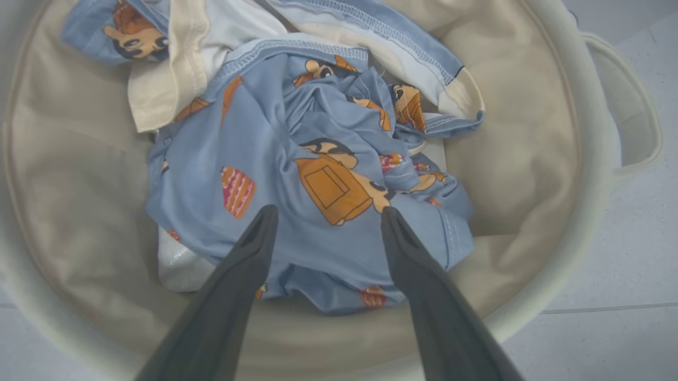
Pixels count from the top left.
The surface at column 422, row 264 vs the cream canvas basket at column 535, row 159: is the first one farther from the camera?
[A] Yes
[B] No
B
What distance is the surface at column 389, row 203 from the camera at?
[A] 26.2 cm
[B] 12.7 cm
[C] 8.8 cm
[D] 18.2 cm
B
The surface at column 503, row 320 — depth?
[A] 5.9 cm
[B] 3.1 cm
[C] 11.1 cm
C
